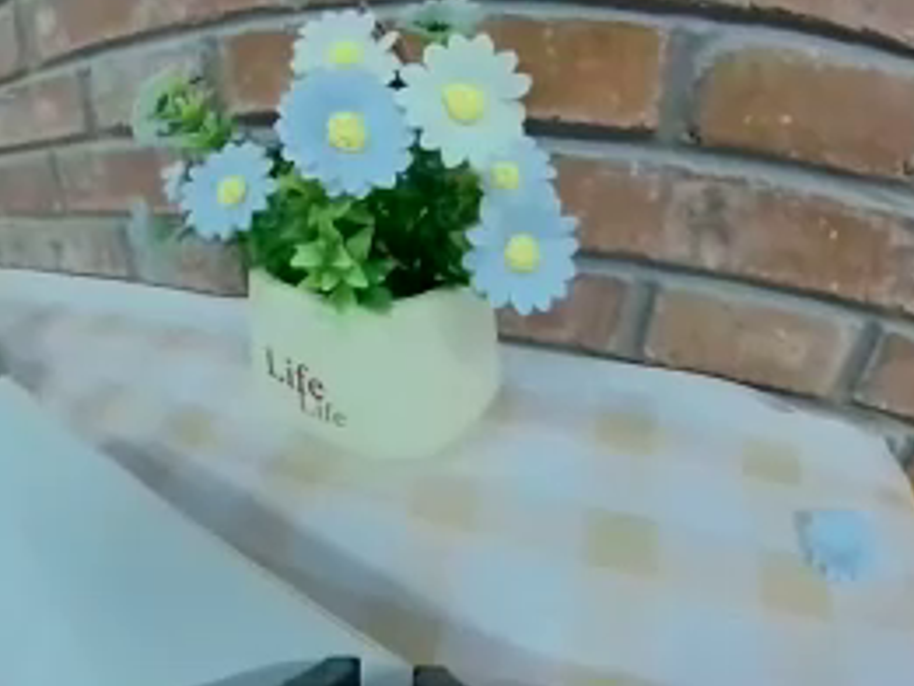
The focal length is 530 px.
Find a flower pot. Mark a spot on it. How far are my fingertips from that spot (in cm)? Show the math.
Where the fingertips would meet: at (366, 655), depth ≈ 10.7 cm
Flower pot: at (393, 383), depth ≈ 22.2 cm
Forward = object depth - fingertip depth = 22.2 - 10.7 = 11.5 cm
Right of the fingertips ≈ 0.5 cm
Down from the fingertips ≈ -6.2 cm
Straight-line distance = √(forward² + right² + down²) = √(11.5² + 0.5² + (-6.2)²) = 13.1 cm
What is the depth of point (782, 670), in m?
0.152
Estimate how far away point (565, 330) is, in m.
0.289
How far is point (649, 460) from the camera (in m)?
0.232
